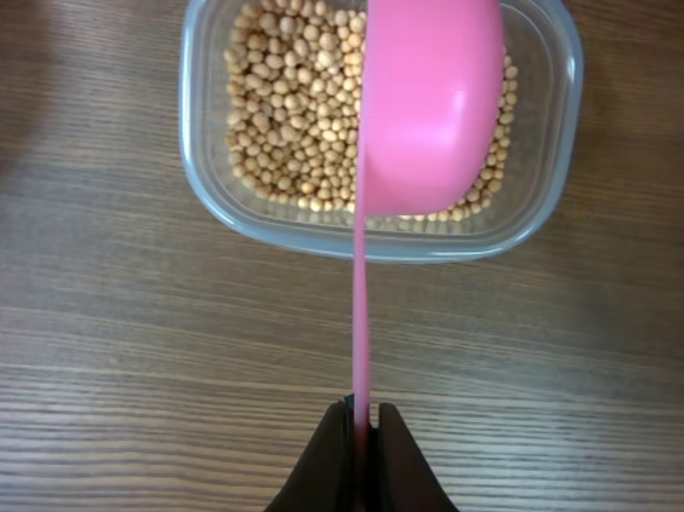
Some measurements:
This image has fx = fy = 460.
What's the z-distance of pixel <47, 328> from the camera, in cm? Approx. 27.6 centimetres.
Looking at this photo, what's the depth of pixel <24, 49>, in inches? Approx. 9.6 inches.
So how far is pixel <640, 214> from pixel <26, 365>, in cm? Approx. 38.0 centimetres.
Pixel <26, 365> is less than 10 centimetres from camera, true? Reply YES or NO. NO.
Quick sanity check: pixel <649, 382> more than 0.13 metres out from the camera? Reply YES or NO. YES.
